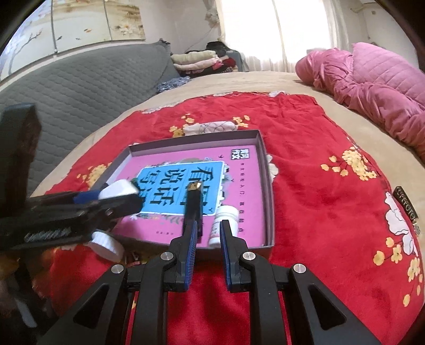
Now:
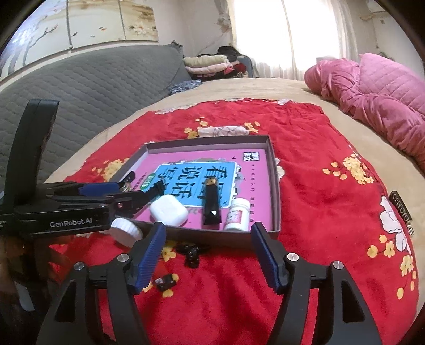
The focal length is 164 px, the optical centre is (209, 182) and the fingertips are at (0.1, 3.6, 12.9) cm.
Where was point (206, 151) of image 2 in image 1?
[191, 150]
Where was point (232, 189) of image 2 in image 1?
[219, 193]
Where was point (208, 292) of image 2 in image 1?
[194, 312]
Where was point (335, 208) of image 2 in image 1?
[337, 209]
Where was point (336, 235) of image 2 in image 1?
[340, 242]
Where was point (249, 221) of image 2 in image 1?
[237, 231]
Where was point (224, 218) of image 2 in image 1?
[208, 229]
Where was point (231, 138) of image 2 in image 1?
[218, 135]
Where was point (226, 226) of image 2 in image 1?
[210, 240]
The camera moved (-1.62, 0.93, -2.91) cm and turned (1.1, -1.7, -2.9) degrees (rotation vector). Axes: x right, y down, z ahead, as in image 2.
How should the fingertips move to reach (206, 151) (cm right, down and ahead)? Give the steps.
In image 1: (191, 150)
Lens distortion: small
Corrected for the turn = (191, 150) rotated by (-1.1, 1.7, 2.9) degrees = (198, 153)
Parallax in x = 198 - 206 = -8 px, too small to triangulate
Estimated depth: about 36.1 cm
Right of the camera = (x - centre x) * depth / focal length = (206 - 209) * 36.1 / 164 = -0.7 cm
Down from the camera = (y - centre y) * depth / focal length = (151 - 182) * 36.1 / 164 = -6.8 cm
From the fingertips = (right, down, depth) - fingertips = (-0.7, -6.8, 36.1) - (0.1, 3.6, 12.9) = (-0.8, -10.4, 23.2) cm
If I closed now, would that point be between the fingertips? no
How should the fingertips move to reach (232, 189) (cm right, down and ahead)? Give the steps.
In image 1: (219, 193)
Lens distortion: small
Corrected for the turn = (219, 193) rotated by (-1.1, 1.7, 2.9) degrees = (223, 197)
Parallax in x = 223 - 232 = -9 px, too small to triangulate
Estimated depth: about 25.4 cm
Right of the camera = (x - centre x) * depth / focal length = (232 - 209) * 25.4 / 164 = 3.6 cm
Down from the camera = (y - centre y) * depth / focal length = (189 - 182) * 25.4 / 164 = 1.1 cm
From the fingertips = (right, down, depth) - fingertips = (3.6, 1.1, 25.4) - (0.1, 3.6, 12.9) = (3.5, -2.5, 12.5) cm
If I closed now, would that point be between the fingertips? no
